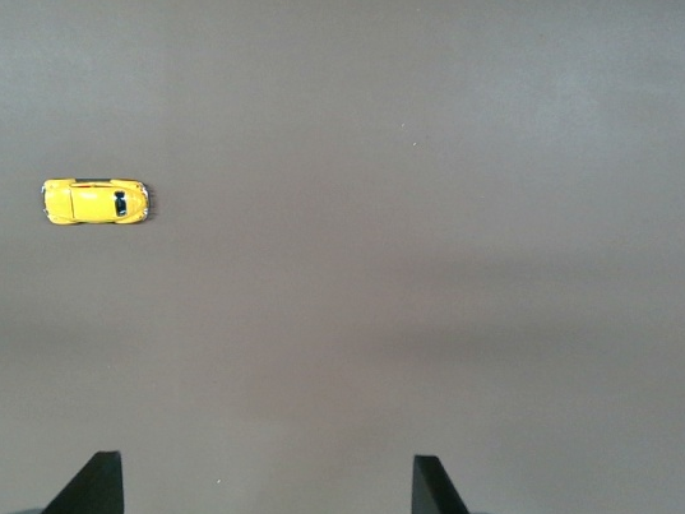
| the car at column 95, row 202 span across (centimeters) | 4 |
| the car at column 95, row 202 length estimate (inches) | 4 |
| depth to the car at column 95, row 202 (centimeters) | 50 |
